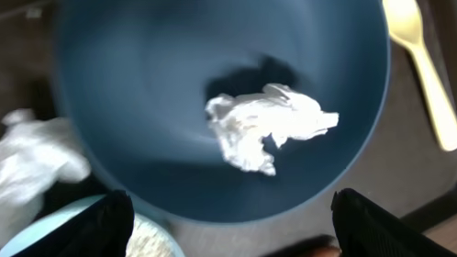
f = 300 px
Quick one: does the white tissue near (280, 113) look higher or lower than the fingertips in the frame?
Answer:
higher
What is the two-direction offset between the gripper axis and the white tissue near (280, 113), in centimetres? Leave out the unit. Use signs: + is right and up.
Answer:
(3, -2)
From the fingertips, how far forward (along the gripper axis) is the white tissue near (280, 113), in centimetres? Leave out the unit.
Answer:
10
